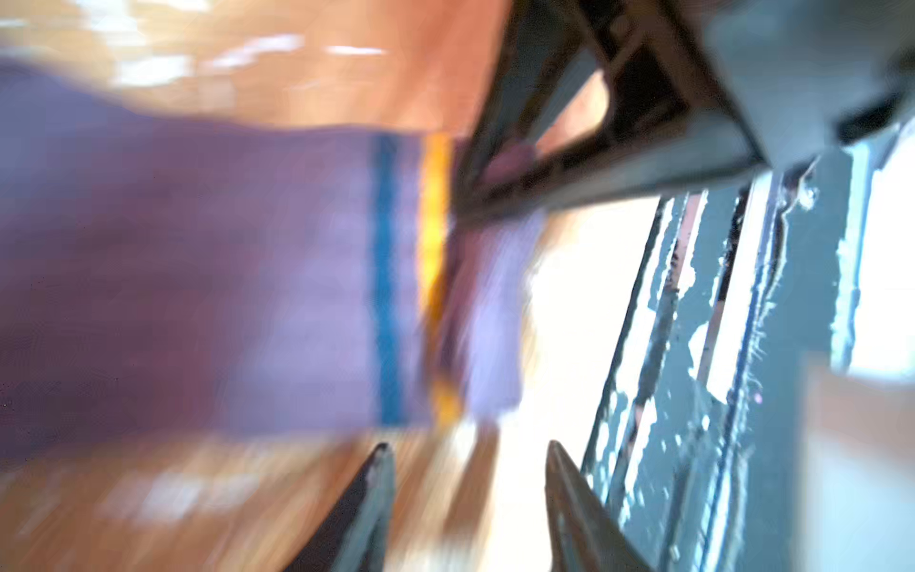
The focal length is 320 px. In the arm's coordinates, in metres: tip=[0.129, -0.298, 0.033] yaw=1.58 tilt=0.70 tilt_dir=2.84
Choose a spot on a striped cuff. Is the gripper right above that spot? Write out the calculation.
Striped cuff: at (411, 277)
Where the gripper would land: (447, 441)
Error right in the picture ≈ -0.014 m
Error up in the picture ≈ 0.054 m
Picture right, in the arm's axes = (cos(yaw), sin(yaw)) = (cos(1.58), sin(1.58)) = (-0.009, 1.000)
Picture up, in the arm's axes = (-sin(yaw), cos(yaw)) = (-1.000, -0.009)
Move = error right × picture right + error up × picture up = -0.014 × (-0.009, 1.000) + 0.054 × (-1.000, -0.009) = (-0.054, -0.014) m
New position = tip + move = (0.129, -0.298) + (-0.054, -0.014) = (0.075, -0.312) m
Length of the move = √((-0.054)² + (-0.014)²) = 0.056 m
Lined up (within 0.02 m)? 0.056 ≥ 0.02, so no
